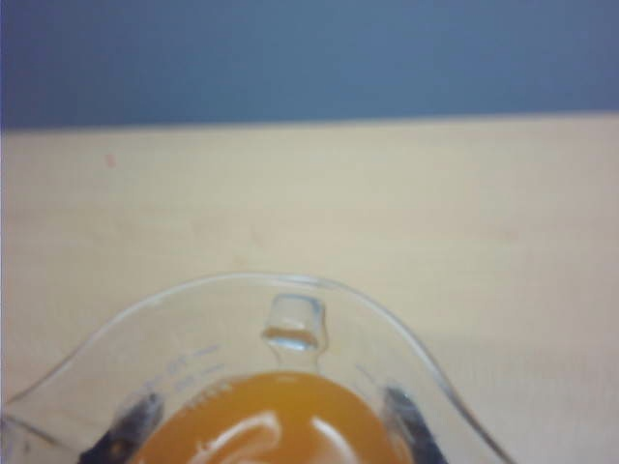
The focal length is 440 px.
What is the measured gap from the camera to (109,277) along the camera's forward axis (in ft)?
0.892

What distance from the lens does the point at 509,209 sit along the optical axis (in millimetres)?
280

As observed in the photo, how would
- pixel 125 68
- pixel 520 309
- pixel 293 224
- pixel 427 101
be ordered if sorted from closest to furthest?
pixel 520 309
pixel 293 224
pixel 427 101
pixel 125 68

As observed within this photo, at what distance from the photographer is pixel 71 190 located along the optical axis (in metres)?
0.381

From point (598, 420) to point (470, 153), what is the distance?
0.227m

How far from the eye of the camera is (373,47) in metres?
0.415

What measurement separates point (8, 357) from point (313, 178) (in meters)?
0.225

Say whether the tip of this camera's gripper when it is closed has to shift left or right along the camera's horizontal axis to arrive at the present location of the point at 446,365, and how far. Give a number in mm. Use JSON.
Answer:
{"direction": "right", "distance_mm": 66}

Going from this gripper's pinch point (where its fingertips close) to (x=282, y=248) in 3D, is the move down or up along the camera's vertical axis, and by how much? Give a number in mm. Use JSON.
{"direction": "up", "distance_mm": 26}

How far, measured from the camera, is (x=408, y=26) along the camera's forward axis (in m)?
0.398

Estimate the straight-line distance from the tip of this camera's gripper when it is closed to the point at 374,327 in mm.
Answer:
65

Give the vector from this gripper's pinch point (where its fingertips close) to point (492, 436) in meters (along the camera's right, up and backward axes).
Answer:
(0.075, -0.040, -0.069)

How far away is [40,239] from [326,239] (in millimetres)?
211

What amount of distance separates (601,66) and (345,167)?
0.241m

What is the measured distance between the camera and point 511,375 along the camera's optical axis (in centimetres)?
18.5

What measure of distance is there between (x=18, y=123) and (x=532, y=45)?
591mm

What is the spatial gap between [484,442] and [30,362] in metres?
0.215

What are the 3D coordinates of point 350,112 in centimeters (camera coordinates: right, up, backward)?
(3.7, 12.2, -45.3)

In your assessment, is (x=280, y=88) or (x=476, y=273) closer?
(x=476, y=273)

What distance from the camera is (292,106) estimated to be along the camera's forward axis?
0.465 meters

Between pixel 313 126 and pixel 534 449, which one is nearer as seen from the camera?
pixel 534 449

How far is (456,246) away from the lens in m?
0.257

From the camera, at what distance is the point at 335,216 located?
29.9 centimetres

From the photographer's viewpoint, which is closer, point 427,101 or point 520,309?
point 520,309

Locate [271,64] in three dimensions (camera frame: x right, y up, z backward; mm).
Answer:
(-44, 168, -446)

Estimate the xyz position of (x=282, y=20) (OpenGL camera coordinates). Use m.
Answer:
(-0.031, 0.200, -0.421)

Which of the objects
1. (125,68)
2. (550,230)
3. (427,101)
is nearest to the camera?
(550,230)
